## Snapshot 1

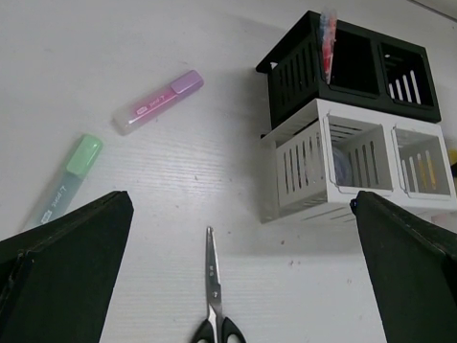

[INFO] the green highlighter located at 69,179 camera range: 0.368 m.
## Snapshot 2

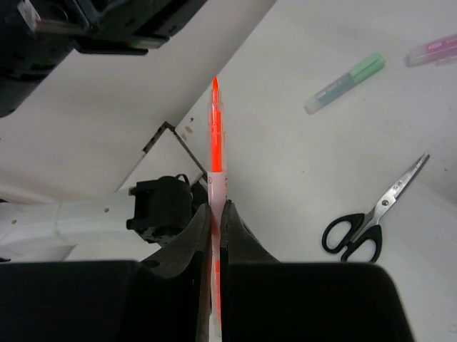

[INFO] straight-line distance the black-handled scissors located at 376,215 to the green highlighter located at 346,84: 0.190 m.
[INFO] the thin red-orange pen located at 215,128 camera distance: 0.133 m.
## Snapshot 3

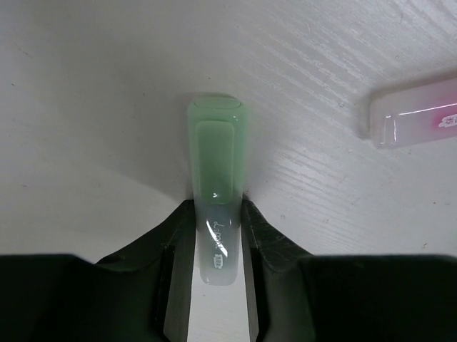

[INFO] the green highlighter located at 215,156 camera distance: 0.111 m.
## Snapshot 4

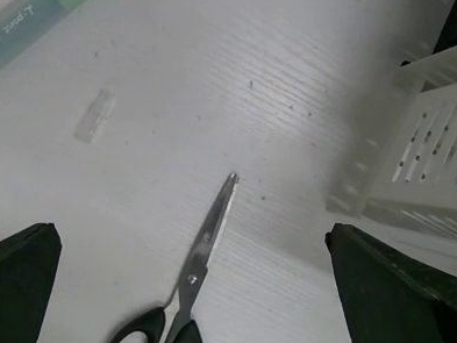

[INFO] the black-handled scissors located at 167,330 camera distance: 0.283 m.
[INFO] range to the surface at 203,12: 0.286 m.
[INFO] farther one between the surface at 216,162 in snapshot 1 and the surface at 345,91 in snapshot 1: The surface at 216,162 in snapshot 1.
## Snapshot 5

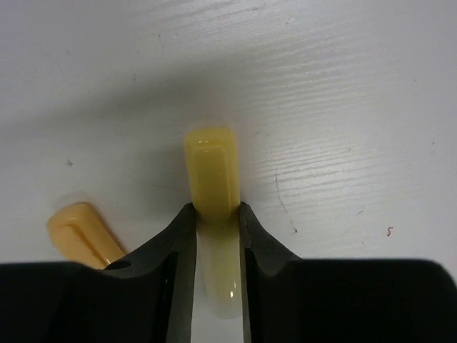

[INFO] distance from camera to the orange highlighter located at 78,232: 0.144 m.
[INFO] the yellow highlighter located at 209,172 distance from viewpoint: 0.126 m.
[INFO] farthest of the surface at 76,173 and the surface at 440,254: The surface at 440,254.
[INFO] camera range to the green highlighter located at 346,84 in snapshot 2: 0.397 m.
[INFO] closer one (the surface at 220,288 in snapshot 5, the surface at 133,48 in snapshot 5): The surface at 133,48 in snapshot 5.
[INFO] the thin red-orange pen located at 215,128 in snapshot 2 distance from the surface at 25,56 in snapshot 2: 0.103 m.
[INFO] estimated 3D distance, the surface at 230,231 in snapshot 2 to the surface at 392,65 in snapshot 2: 0.389 m.
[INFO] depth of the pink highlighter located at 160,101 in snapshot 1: 0.425 m.
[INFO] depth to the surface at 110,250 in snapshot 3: 0.174 m.
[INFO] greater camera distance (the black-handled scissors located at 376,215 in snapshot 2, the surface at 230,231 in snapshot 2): The black-handled scissors located at 376,215 in snapshot 2.
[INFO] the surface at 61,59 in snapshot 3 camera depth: 0.106 m.
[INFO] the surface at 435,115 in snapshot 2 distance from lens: 0.321 m.
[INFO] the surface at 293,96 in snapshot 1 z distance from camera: 0.433 m.
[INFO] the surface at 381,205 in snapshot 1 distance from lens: 0.122 m.
